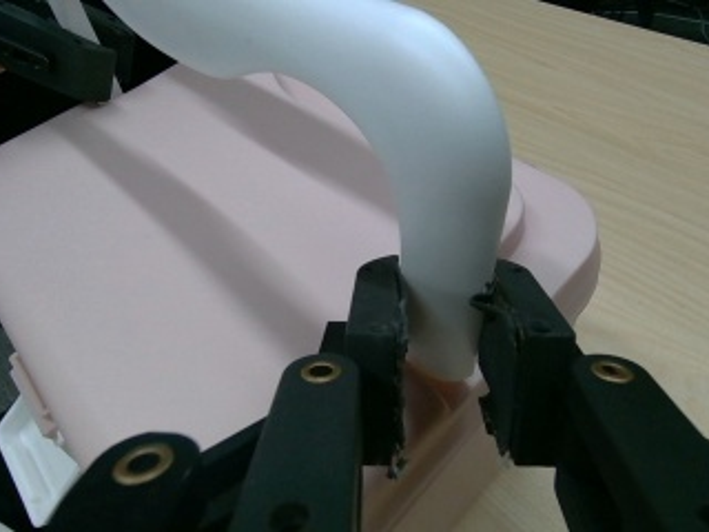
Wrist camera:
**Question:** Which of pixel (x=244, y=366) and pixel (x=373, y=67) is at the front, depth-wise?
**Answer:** pixel (x=373, y=67)

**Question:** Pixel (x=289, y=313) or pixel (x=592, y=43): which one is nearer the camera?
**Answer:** pixel (x=289, y=313)

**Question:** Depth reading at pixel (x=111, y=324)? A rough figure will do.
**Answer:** 152 mm

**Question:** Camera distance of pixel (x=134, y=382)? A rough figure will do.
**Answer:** 130 mm

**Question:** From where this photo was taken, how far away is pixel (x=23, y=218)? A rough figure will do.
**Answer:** 195 mm

